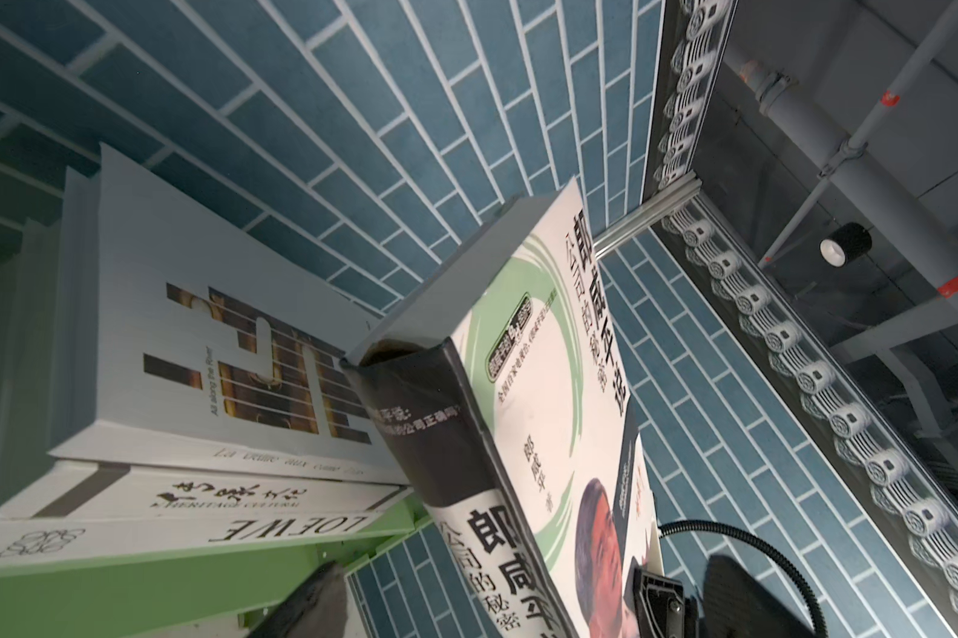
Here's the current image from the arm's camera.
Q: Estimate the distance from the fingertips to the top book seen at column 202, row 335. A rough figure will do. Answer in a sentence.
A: I'd put it at 23 cm.
